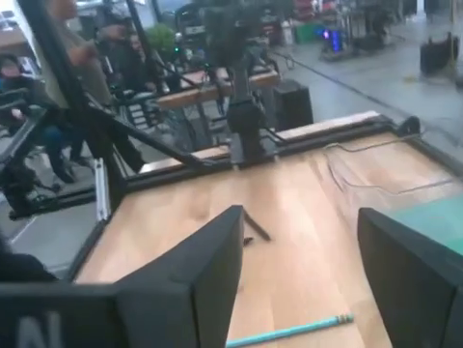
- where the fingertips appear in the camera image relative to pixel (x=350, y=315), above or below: above
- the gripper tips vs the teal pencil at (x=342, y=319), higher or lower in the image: higher
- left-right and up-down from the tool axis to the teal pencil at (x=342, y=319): 7.0 cm to the right, 23.4 cm down
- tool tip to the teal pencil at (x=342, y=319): 30.8 cm
